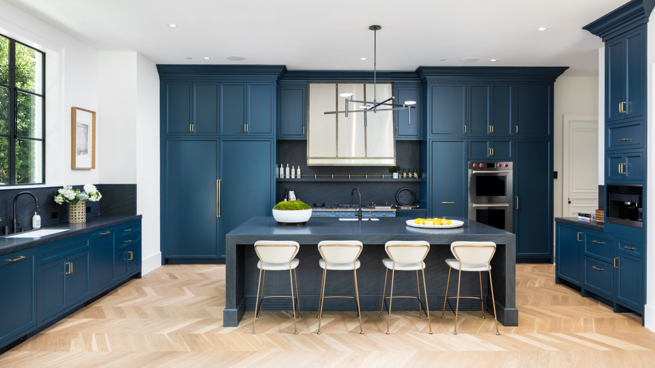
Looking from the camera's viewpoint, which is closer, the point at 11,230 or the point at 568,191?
the point at 11,230

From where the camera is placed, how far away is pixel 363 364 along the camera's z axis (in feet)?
9.38

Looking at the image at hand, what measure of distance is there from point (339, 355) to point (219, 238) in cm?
342

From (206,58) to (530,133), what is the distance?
16.2ft

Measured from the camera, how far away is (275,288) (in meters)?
3.92

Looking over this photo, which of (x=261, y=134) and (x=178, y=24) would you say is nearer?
(x=178, y=24)

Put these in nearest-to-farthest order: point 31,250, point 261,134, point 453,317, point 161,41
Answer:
point 31,250 → point 453,317 → point 161,41 → point 261,134

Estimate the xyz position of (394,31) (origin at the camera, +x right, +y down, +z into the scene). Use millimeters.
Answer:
(754, -1728, 4414)

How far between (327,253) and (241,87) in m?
3.52

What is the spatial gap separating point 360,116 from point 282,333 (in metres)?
3.73

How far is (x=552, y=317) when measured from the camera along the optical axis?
3.81m

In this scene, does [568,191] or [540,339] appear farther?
[568,191]

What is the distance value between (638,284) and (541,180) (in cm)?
264

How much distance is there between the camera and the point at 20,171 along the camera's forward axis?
3.97 meters

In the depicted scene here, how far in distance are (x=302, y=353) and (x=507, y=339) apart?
1.74 metres

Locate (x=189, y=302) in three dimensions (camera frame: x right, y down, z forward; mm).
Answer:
(-1494, 1286, 4211)

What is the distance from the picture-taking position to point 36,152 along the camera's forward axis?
421 centimetres

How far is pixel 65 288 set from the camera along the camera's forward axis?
11.8 ft

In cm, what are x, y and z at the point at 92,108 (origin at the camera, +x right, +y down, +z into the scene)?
(-306, -99, 508)

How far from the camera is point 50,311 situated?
342cm

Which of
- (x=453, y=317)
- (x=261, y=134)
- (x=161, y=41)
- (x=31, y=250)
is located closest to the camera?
(x=31, y=250)

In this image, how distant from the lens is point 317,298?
391 centimetres

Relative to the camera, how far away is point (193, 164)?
5898 millimetres
